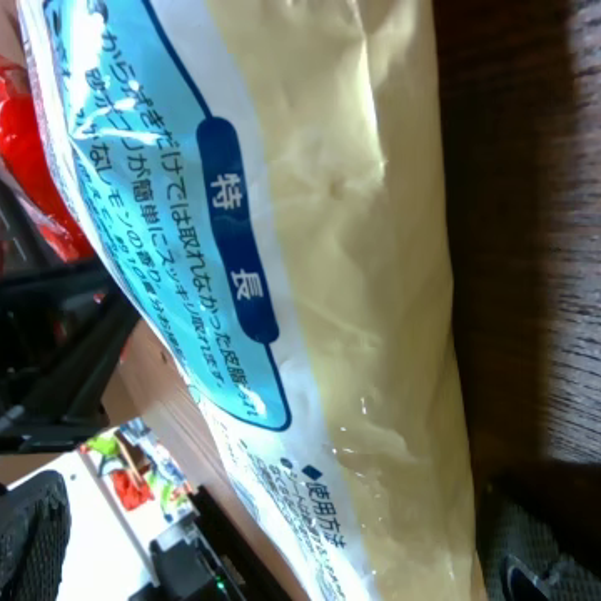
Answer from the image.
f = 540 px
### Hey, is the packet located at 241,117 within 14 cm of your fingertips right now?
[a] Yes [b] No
a

